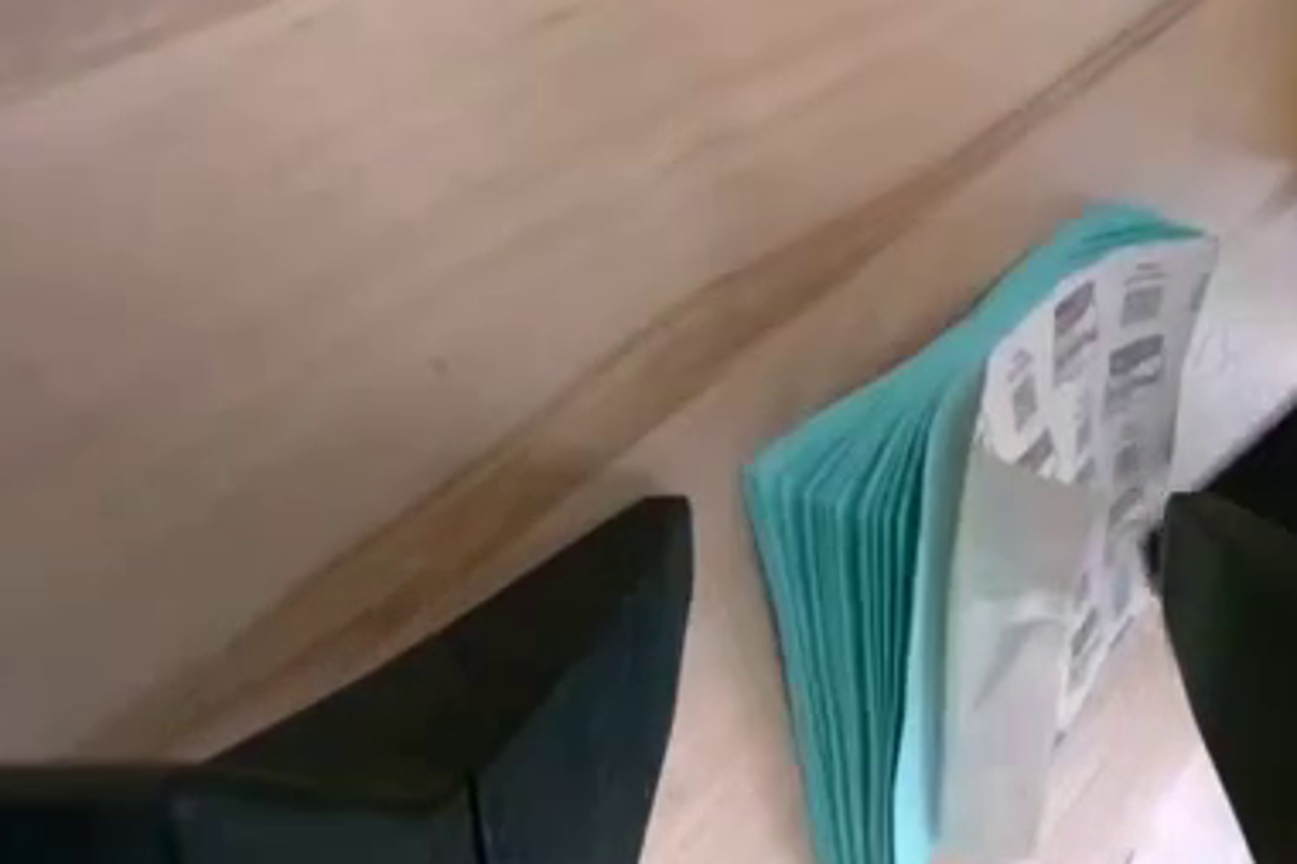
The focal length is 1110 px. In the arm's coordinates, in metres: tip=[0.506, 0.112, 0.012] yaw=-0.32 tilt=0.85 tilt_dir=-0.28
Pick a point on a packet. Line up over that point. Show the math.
Packet: pixel (981, 548)
Going straight down, the gripper lands at: (837, 503)
Error right in the picture: about 0.018 m
Error up in the picture: about -0.010 m
Picture right, in the arm's axes = (cos(yaw), sin(yaw)) = (cos(-0.32), sin(-0.32)) = (0.949, -0.315)
Picture up, in the arm's axes = (-sin(yaw), cos(yaw)) = (0.315, 0.949)
Move = error right * picture right + error up * picture up = 0.018 * (0.949, -0.315) + (-0.010) * (0.315, 0.949) = (0.014, -0.015) m
New position = tip + move = (0.506, 0.112) + (0.014, -0.015) = (0.520, 0.097) m
Distance to move = sqrt(0.014^2 + (-0.015)^2) = 0.021 m
Lined up before the move (within 0.02 m)? 0.021 >= 0.02, so no
